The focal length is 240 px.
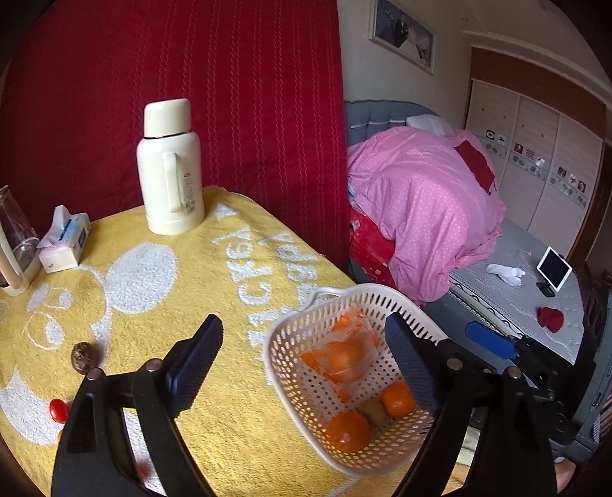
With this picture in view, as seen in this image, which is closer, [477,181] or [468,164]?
[477,181]

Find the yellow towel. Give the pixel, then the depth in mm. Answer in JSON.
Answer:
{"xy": [214, 290], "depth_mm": 309}

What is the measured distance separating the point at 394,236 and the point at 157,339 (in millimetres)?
1082

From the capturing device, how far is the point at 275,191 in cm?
102.7

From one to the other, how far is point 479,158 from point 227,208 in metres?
1.981

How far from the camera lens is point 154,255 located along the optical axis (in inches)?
13.32

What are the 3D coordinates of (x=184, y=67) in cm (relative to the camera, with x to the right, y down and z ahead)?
(-46.9, -72.5, 62.0)

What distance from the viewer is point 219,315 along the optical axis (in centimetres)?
27.7

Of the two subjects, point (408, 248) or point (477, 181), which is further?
point (477, 181)

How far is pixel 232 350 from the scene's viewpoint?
0.242 meters

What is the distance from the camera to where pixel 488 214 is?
1.071 metres

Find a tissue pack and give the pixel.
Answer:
(64,241)

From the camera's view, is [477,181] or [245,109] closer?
[245,109]

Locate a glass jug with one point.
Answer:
[15,244]

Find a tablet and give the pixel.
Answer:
[555, 268]

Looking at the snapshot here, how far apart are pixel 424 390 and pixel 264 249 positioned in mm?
341

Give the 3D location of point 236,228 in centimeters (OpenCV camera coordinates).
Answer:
(-12.7, -4.6, 43.5)

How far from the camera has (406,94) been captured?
1.632 m

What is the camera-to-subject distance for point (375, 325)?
0.862ft

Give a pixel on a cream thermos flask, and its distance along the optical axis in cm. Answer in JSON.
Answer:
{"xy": [171, 168], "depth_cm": 30.3}

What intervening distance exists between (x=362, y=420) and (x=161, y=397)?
0.179m

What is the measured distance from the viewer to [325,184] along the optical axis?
115.7cm

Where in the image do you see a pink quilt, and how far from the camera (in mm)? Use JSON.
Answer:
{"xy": [424, 214], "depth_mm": 960}
